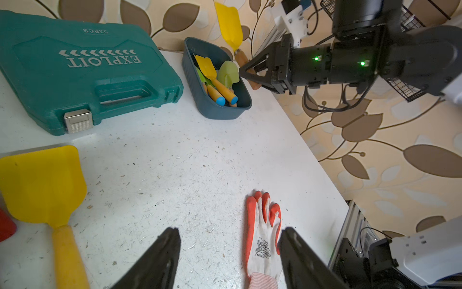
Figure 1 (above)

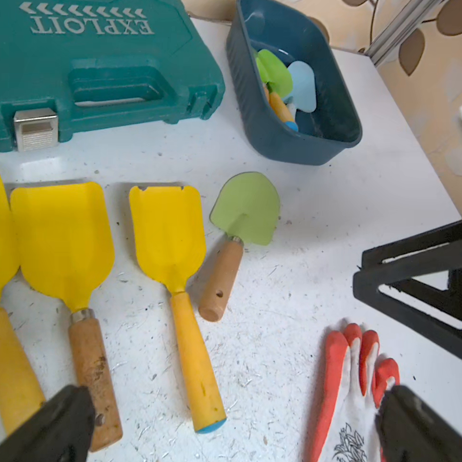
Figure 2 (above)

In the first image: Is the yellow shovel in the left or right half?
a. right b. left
b
